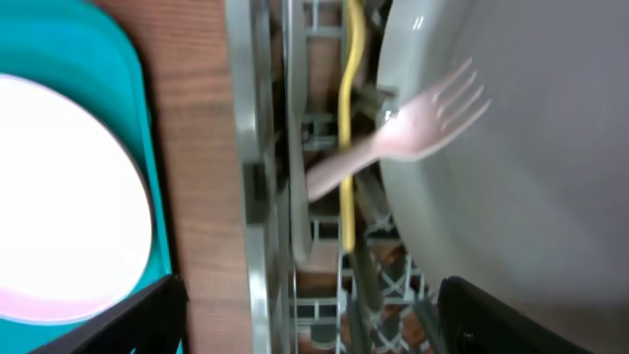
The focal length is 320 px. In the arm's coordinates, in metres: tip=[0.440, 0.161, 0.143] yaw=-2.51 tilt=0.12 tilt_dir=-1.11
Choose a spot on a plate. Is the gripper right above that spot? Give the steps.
Plate: at (77, 224)
Where the gripper would land: (308, 178)
Gap right in the picture: about -0.179 m
Gap up in the picture: about -0.049 m
Picture right, in the arm's axes = (cos(yaw), sin(yaw)) = (cos(-2.51), sin(-2.51)) = (-0.807, -0.590)
Picture up, in the arm's axes = (-sin(yaw), cos(yaw)) = (0.590, -0.807)
Move = gap right * picture right + gap up * picture up = -0.179 * (-0.807, -0.590) + (-0.049) * (0.590, -0.807) = (0.116, 0.145) m
Goal = tip + move = (0.440, 0.161) + (0.116, 0.145) = (0.556, 0.306) m
Distance to move = sqrt(0.116^2 + 0.145^2) = 0.186 m
Lined up (within 0.02 m)? 0.186 >= 0.02, so no
